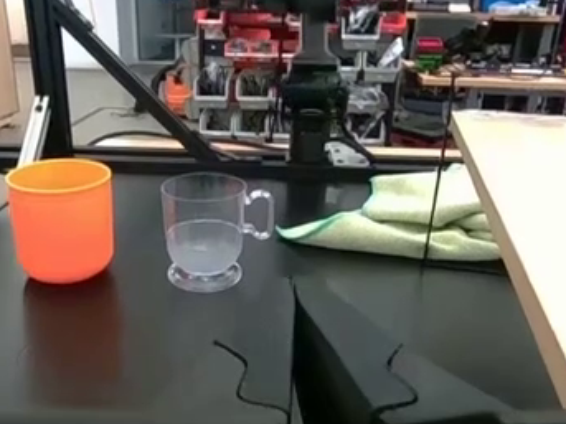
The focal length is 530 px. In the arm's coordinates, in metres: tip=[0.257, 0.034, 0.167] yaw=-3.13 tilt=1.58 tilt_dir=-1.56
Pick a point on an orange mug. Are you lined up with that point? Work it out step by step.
Orange mug: at (61, 218)
Going straight down, the gripper lands: below the image
Offset right in the image ≈ -0.154 m
Offset up in the image ≈ 0.304 m
Image right, in the arm's axes = (cos(yaw), sin(yaw)) = (cos(-3.13), sin(-3.13)) = (-1.000, -0.012)
Image up, in the arm's axes = (-sin(yaw), cos(yaw)) = (0.012, -1.000)
Move = offset right * image right + offset up * image up = -0.154 * (-1.000, -0.012) + 0.304 * (0.012, -1.000) = (0.158, -0.302) m
Goal = tip + move = (0.257, 0.034) + (0.158, -0.302) = (0.415, -0.268) m
Distance to move = sqrt(0.158^2 + (-0.302)^2) = 0.341 m
Lined up (within 0.02 m)? 0.341 >= 0.02, so no
